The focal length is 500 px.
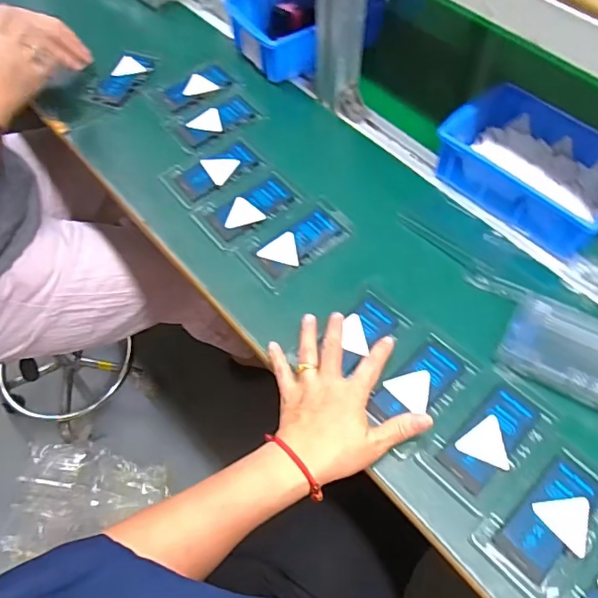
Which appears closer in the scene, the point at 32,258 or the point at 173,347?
the point at 32,258

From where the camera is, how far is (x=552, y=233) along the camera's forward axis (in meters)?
0.541

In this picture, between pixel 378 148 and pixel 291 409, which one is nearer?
pixel 291 409

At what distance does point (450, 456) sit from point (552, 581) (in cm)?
11.9

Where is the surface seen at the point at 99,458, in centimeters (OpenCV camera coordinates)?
(-43.6, 34.8, 107.1)

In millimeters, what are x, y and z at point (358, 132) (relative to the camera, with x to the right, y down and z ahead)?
(79, -219, 669)

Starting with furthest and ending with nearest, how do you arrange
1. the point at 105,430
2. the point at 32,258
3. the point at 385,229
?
the point at 105,430
the point at 32,258
the point at 385,229

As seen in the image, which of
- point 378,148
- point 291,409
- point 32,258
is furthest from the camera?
point 32,258

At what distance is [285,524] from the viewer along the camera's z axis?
52.2cm

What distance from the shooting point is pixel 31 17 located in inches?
24.95

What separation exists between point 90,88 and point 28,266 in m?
0.268

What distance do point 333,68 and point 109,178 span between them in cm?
31.4

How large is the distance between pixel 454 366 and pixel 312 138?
356mm

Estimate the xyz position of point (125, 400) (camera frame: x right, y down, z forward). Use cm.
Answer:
(-43.1, 25.2, 122.2)

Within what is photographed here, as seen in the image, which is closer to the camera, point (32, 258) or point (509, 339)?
point (509, 339)

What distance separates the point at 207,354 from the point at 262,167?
0.691 metres

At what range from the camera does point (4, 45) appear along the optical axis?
58.3 cm

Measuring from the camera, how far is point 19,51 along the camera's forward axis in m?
0.593

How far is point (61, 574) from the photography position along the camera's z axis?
18.6 cm

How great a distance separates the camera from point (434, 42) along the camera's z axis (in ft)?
2.744

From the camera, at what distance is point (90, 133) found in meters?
0.660

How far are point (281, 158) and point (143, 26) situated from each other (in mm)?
370

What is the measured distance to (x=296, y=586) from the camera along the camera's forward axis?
0.514 metres
